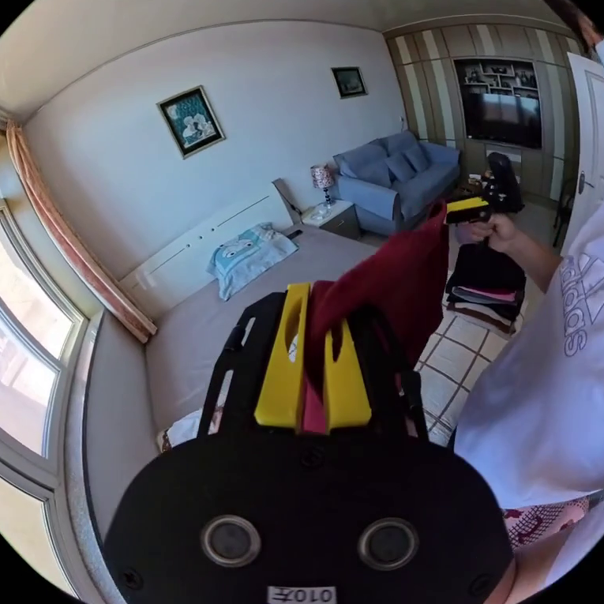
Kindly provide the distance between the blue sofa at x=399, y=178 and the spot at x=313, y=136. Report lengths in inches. 52.9 inches
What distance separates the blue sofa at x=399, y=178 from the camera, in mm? 2635 millimetres
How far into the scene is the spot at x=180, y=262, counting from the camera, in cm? 204.3 centimetres
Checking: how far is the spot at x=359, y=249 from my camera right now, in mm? 1720 millimetres
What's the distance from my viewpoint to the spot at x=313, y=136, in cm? 227.4 centimetres
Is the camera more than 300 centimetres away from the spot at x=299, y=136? No
